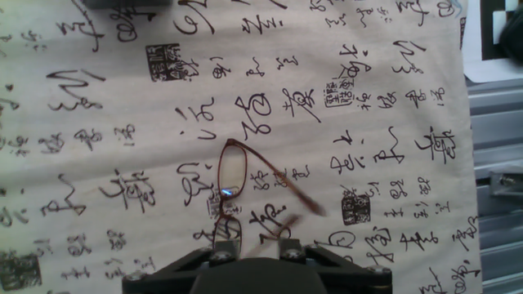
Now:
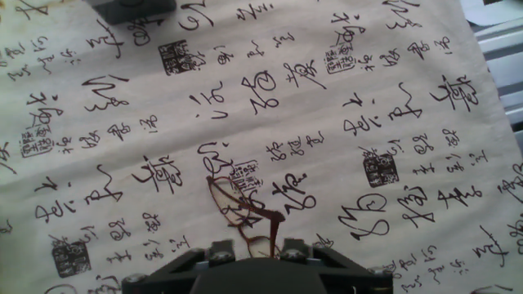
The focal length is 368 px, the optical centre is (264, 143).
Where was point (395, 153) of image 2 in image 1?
[372, 194]
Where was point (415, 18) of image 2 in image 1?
[419, 63]
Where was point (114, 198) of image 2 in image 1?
[76, 211]
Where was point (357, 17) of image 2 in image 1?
[365, 53]
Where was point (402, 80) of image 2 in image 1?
[393, 124]
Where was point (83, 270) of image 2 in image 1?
[32, 284]
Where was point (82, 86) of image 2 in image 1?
[47, 79]
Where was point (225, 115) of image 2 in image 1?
[213, 136]
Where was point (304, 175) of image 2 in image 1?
[284, 207]
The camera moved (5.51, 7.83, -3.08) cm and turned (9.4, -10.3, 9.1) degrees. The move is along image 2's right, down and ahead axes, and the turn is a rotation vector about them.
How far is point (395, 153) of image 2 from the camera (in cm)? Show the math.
Same point in image 1: (372, 194)
Lens distortion: small
Corrected for the turn = (372, 194) rotated by (-9.4, 10.3, -9.1) degrees = (467, 238)
Parallax in y = 238 − 153 = 85 px
Pixels from centre = 238 − 143 = 95 px
Depth = (focal length × move down − pixels from centre × move ahead) ÷ parallax = (368 × 7.83 − 95 × (-3.08)) ÷ 85 = (2881.44 − (-292.6)) ÷ 85 = 3174.04 ÷ 85 = 37.3 cm
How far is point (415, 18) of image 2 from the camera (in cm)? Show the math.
Same point in image 1: (419, 63)
Lens distortion: small
Corrected for the turn = (419, 63) rotated by (-9.4, 10.3, -9.1) degrees = (487, 90)
Parallax in x = 487 − 415 = 72 px
Pixels from centre = 487 − 264 = 223 px
Depth = (focal length × move right − pixels from centre × move ahead) ÷ parallax = (368 × 5.51 − 223 × (-3.08)) ÷ 72 = (2027.68 − (-686.84)) ÷ 72 = 2714.52 ÷ 72 = 37.7 cm
